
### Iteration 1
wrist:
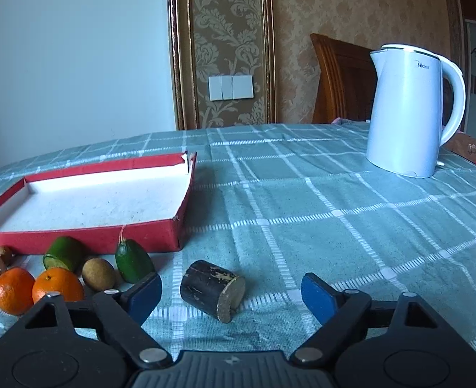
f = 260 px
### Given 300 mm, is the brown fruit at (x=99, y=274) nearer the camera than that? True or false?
True.

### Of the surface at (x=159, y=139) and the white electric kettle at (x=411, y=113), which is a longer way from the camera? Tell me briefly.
My answer is the surface at (x=159, y=139).

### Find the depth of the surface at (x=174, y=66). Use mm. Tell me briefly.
I'd say 789 mm.

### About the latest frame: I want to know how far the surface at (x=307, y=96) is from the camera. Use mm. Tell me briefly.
I'd estimate 1131 mm.


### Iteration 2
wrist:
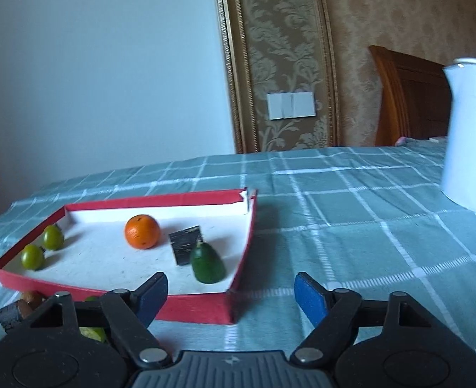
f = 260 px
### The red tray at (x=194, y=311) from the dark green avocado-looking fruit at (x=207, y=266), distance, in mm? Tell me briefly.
50 mm

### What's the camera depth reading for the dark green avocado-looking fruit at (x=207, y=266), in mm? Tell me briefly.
That's 224 mm.

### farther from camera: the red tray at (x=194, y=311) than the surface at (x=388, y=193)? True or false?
False.


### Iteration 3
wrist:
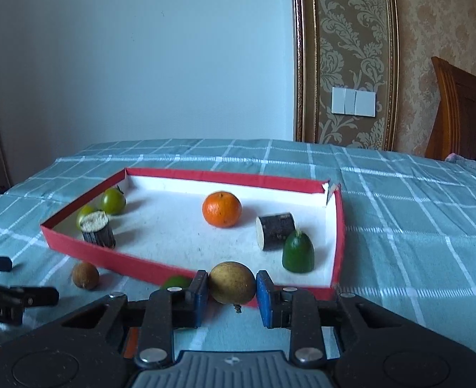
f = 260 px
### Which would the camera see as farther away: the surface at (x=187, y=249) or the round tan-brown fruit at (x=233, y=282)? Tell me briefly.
The surface at (x=187, y=249).

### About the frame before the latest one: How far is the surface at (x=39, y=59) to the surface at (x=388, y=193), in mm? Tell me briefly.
My estimate is 1109 mm.

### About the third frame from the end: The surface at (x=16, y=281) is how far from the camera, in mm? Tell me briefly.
It's 148 mm away.

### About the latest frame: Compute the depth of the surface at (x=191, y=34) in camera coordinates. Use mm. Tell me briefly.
Around 753 mm.

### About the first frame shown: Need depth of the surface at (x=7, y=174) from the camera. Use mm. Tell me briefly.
Approximately 476 mm.

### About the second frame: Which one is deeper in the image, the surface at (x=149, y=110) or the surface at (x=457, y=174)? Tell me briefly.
That's the surface at (x=149, y=110).

